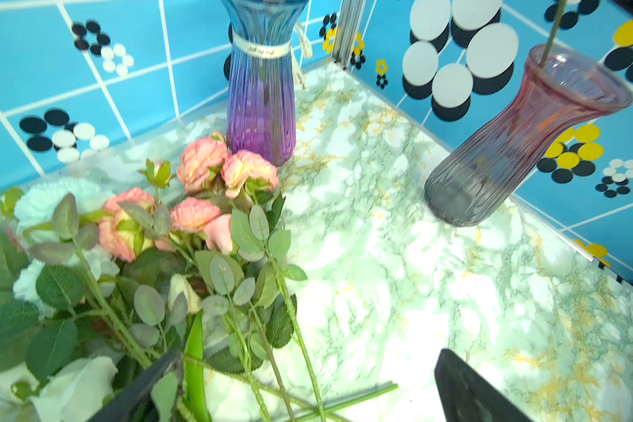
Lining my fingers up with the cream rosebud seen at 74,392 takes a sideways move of 0.18 metres to the left.
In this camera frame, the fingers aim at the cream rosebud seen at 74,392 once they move down.
